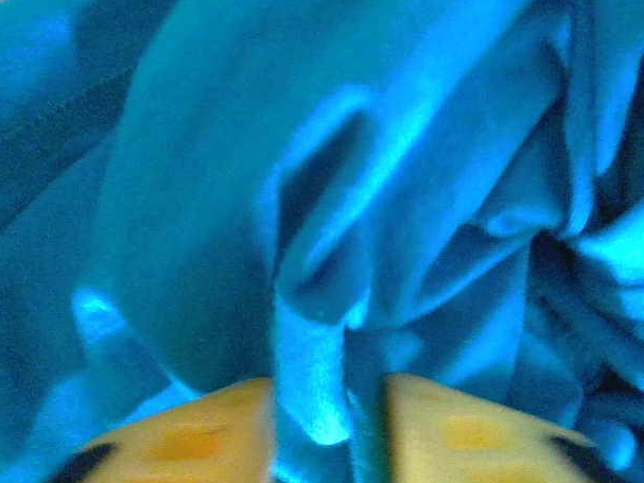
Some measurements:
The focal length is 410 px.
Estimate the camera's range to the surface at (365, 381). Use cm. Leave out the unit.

8.8

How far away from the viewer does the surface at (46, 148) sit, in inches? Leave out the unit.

4.0

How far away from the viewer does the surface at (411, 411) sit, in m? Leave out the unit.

0.072

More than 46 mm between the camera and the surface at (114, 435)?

yes

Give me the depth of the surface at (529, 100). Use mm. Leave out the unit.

87

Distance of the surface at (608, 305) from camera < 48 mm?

no

